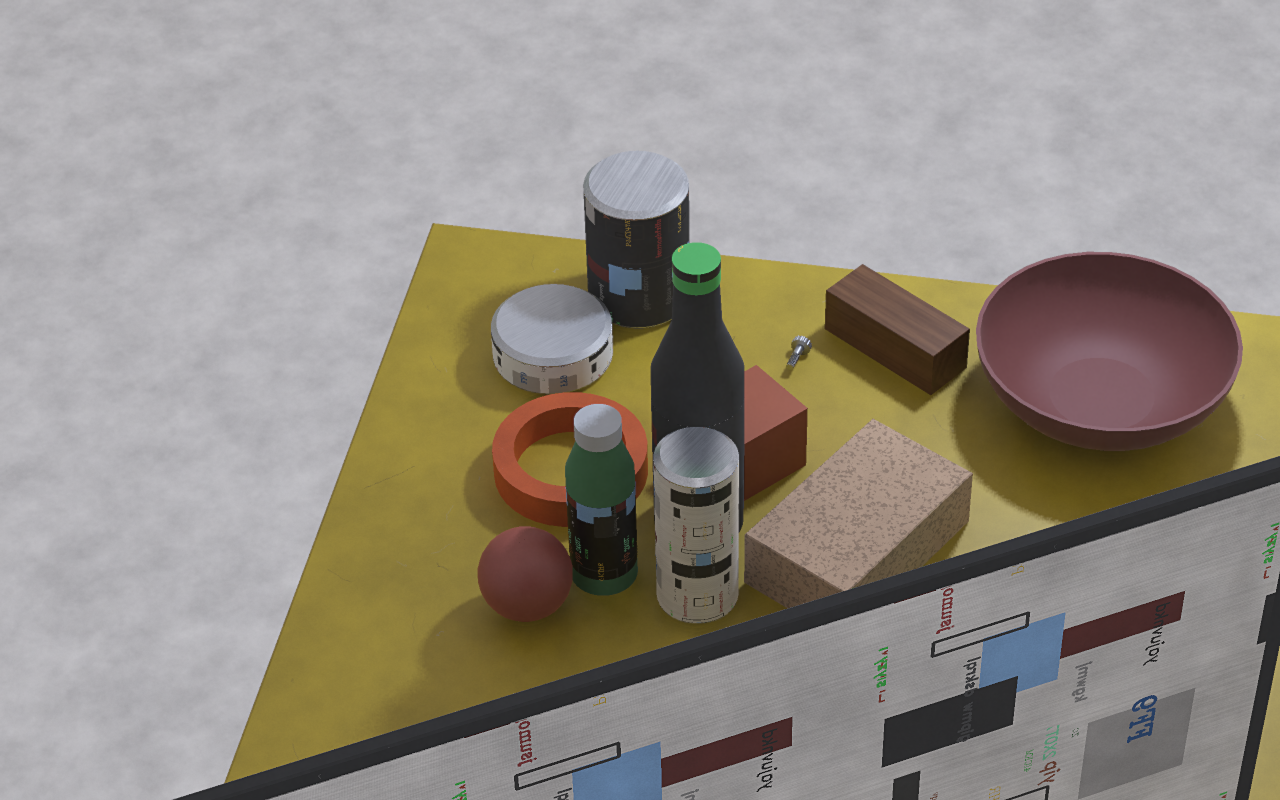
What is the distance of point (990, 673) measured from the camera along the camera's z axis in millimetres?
1301

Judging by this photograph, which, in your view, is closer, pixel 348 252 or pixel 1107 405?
pixel 1107 405

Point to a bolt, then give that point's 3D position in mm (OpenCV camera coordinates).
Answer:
(799, 350), at (112, -35, 2025)

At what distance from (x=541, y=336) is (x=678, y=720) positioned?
0.792 metres

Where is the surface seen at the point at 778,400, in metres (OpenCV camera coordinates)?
(0.093, 0.000, 1.925)

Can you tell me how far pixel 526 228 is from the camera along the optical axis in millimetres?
3478

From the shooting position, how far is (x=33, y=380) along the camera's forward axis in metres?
3.303

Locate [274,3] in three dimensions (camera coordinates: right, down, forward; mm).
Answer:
(-486, -527, 3819)

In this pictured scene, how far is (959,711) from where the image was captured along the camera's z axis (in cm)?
131.2

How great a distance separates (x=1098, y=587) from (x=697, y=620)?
1.924 ft

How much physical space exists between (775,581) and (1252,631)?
21.09 inches

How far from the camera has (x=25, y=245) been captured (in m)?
3.474

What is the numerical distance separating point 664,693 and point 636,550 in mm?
649

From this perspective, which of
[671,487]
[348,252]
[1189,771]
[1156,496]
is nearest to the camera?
[1156,496]

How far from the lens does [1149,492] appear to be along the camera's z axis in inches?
76.05

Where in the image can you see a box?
(858,519)

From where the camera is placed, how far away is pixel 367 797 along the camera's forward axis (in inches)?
46.99

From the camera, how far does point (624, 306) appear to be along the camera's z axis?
80.35 inches
